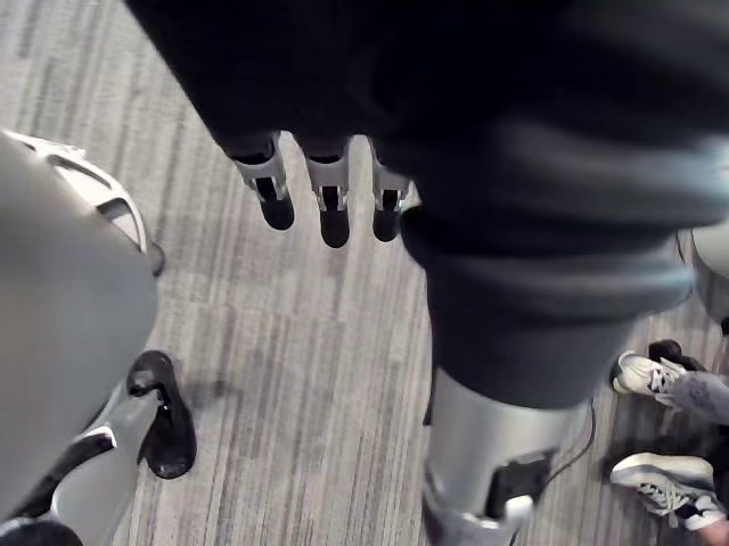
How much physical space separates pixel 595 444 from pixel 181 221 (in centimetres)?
99.0

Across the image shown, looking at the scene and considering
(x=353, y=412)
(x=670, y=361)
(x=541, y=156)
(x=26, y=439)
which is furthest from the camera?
(x=670, y=361)

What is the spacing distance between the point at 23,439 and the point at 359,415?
0.518 m

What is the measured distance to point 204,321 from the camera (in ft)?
1.773

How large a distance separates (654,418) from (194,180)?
117.7cm

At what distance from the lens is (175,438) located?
0.514 meters

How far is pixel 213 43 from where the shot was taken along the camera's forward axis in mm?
65

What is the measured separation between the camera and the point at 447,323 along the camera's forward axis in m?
0.074

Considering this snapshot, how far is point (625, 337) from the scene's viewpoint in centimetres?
6.6

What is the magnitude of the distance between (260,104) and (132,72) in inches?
22.56

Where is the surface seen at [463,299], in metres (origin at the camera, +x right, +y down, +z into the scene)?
(0.018, 0.003, 0.068)

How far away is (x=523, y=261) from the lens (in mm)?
61

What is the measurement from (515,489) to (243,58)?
110 mm

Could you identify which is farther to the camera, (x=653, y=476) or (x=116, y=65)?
(x=653, y=476)

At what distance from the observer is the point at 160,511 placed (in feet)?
1.841

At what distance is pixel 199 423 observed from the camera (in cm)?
55.7

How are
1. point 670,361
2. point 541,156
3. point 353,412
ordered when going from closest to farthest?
point 541,156 < point 353,412 < point 670,361

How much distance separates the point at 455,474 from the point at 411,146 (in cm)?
7.6

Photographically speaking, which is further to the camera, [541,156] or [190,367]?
[190,367]

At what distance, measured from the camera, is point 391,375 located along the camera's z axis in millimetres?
649

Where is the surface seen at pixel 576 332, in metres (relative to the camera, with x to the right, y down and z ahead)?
(0.037, 0.009, 0.063)

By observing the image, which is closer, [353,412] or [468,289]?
[468,289]

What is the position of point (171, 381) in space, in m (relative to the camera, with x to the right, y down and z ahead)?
(-0.300, 0.144, 0.511)
